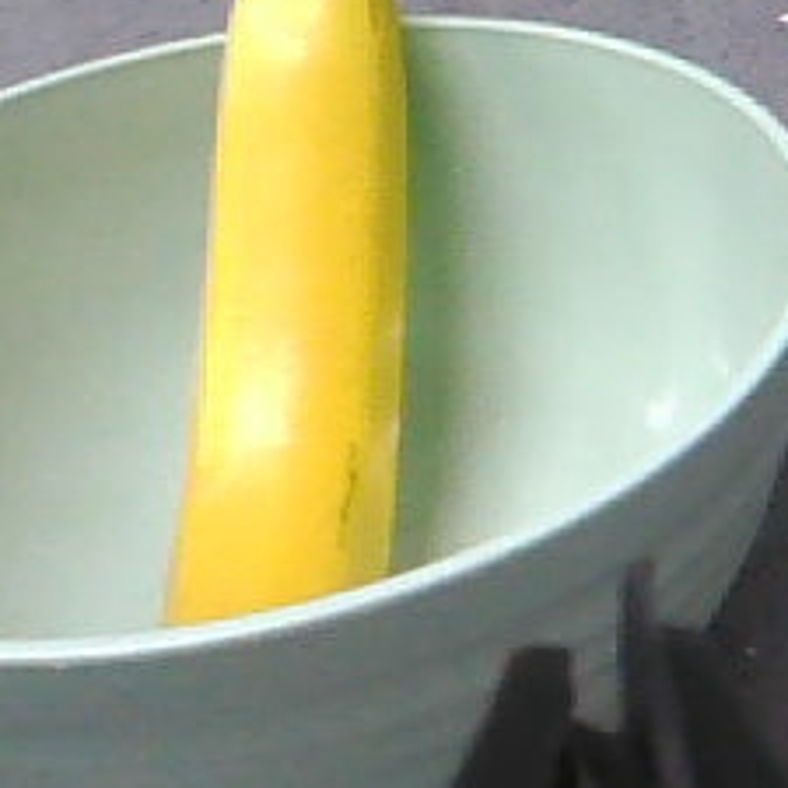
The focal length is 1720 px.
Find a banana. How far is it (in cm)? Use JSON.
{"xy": [295, 425], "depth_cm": 31.2}
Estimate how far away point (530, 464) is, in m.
0.370
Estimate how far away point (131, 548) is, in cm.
35.8
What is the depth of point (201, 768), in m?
0.230
